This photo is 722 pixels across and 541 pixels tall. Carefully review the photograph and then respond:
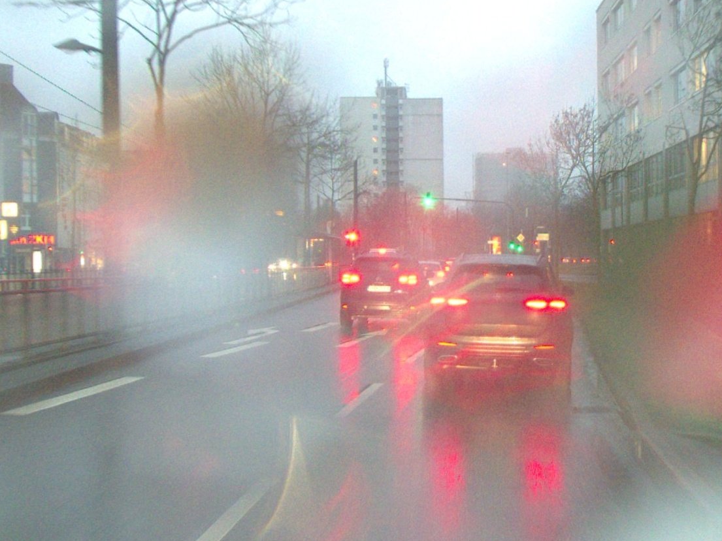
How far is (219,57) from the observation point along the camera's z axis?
37.4 meters

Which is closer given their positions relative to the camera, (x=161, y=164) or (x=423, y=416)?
(x=423, y=416)

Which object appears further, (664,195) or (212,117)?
(212,117)

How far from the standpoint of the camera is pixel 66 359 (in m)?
14.3

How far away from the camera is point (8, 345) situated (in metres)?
13.3

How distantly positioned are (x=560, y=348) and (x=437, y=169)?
2.46 m

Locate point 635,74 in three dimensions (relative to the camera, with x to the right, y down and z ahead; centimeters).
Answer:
(267, -182, 1007)

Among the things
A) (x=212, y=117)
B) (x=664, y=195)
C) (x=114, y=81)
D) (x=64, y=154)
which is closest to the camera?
(x=664, y=195)

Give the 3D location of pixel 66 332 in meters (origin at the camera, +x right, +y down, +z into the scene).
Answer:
(-4.14, 0.83, 15.37)

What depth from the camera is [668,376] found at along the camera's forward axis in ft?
40.7

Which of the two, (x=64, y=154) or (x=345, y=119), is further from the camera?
(x=64, y=154)

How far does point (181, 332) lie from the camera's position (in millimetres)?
19860

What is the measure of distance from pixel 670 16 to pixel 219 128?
28.0 meters

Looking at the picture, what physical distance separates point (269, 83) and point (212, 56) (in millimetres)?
2447

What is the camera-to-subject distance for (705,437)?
9.31 meters

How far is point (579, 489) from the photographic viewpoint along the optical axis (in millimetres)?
11841

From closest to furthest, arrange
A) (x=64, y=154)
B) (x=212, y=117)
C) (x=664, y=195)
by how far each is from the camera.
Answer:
(x=664, y=195), (x=212, y=117), (x=64, y=154)

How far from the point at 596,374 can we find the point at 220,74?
27148 millimetres

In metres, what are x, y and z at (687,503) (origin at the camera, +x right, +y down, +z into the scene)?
(3.10, 2.12, 9.85)

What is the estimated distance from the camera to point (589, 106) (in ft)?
33.7

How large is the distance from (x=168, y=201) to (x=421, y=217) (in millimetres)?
12770

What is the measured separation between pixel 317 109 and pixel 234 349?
2092 cm

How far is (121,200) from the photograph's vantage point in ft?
60.7
